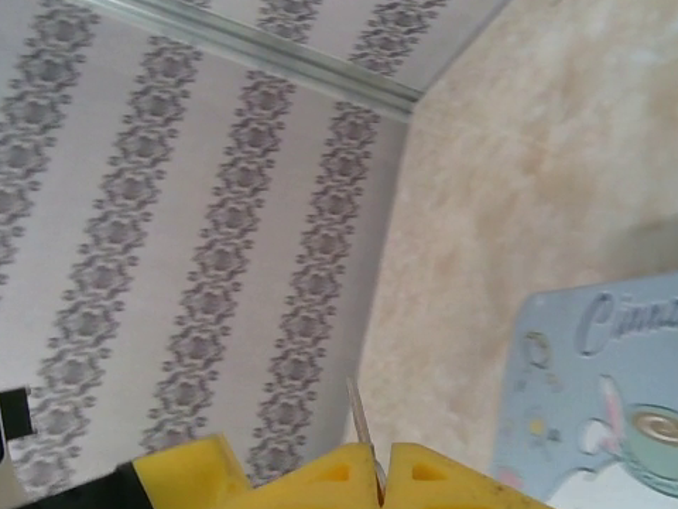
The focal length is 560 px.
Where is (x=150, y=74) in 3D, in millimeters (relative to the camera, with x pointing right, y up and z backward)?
(-254, 244, -773)

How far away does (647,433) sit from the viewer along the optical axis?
155mm

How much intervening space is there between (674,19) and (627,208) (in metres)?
0.112

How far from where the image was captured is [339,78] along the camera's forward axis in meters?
0.823

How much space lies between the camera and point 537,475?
20.0 cm

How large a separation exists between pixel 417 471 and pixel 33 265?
0.729 m

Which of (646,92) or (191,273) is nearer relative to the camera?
(646,92)

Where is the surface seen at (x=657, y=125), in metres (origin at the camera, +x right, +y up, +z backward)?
(0.175, 0.071, -0.293)

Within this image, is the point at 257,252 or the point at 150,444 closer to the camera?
the point at 150,444

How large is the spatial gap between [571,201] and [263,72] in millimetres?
575

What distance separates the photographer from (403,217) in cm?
70.5

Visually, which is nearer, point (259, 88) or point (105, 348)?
point (105, 348)

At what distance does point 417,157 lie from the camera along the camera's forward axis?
71.8cm

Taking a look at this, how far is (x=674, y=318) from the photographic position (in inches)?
6.14

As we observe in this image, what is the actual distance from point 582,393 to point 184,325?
24.33 inches

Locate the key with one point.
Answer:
(358, 412)

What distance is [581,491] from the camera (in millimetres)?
175

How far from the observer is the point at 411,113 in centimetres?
84.4
